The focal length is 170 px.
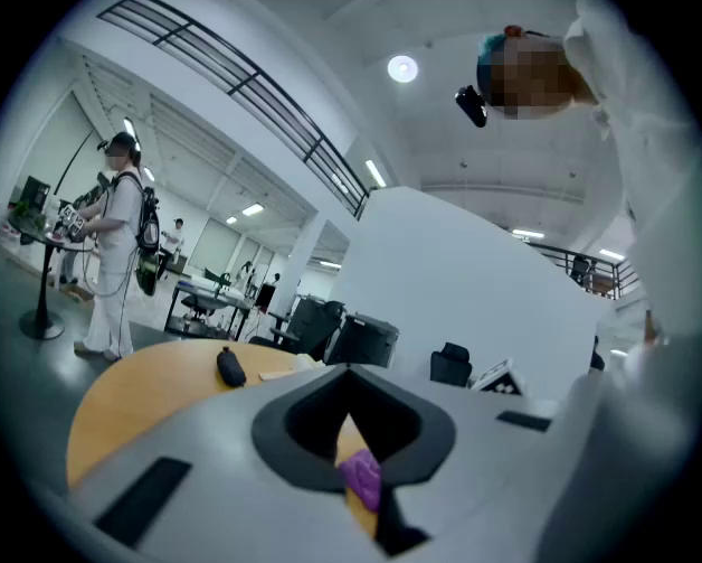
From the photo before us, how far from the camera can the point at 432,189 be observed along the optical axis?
5291 millimetres

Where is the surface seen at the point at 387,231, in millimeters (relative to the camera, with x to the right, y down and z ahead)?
(634, -879, 2836)

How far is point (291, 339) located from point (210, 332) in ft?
5.367

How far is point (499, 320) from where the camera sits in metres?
1.563

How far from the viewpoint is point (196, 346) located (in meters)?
0.454

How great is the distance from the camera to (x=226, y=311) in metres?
2.438

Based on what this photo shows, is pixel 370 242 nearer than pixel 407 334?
No

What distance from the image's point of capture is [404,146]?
401.6cm

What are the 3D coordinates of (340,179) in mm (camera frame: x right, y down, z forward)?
(-198, -1951, 2934)

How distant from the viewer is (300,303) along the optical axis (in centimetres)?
223.4

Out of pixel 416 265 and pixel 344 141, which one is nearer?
pixel 416 265

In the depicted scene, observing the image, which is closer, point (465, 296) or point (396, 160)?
point (465, 296)

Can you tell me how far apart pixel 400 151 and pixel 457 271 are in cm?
406.0

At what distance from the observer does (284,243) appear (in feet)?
16.610

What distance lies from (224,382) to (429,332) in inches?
82.26

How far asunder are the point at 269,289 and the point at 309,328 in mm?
1652

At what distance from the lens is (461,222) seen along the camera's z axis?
2164 mm
